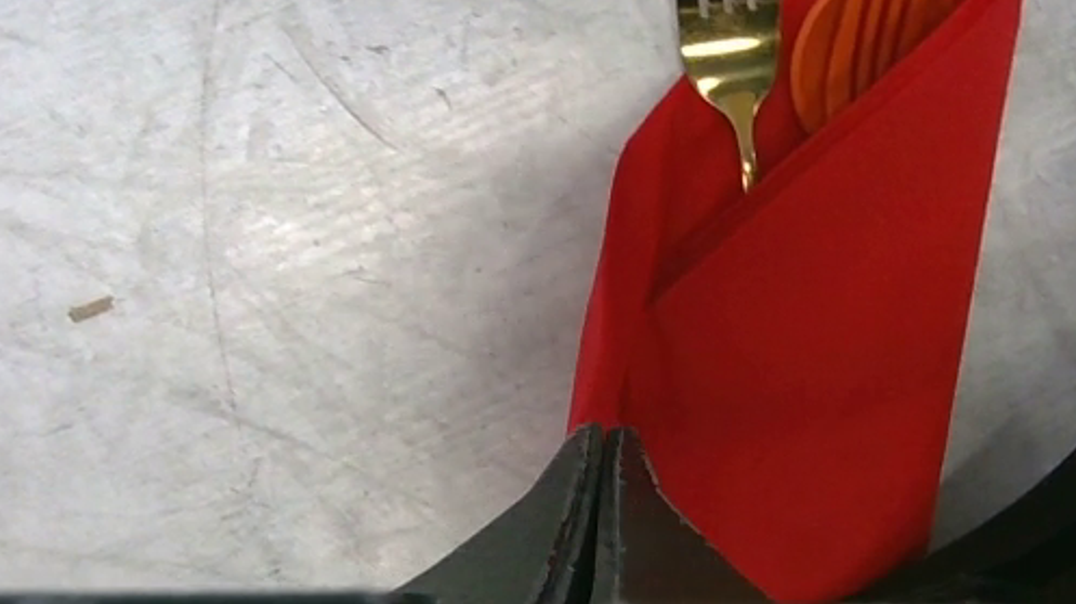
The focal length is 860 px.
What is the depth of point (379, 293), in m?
0.205
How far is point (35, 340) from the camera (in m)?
0.198
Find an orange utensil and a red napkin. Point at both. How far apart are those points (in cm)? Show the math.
Orange utensil: pixel (873, 16), depth ≈ 19.3 cm
Red napkin: pixel (771, 334), depth ≈ 20.8 cm
Difference across the image ≈ 7.6 cm
Depth difference = 20.8 − 19.3 = 1.5 cm
Distance = √(difference across the image² + depth difference²) = √(7.6² + 1.5²) = 7.7 cm
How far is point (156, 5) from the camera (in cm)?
18.8
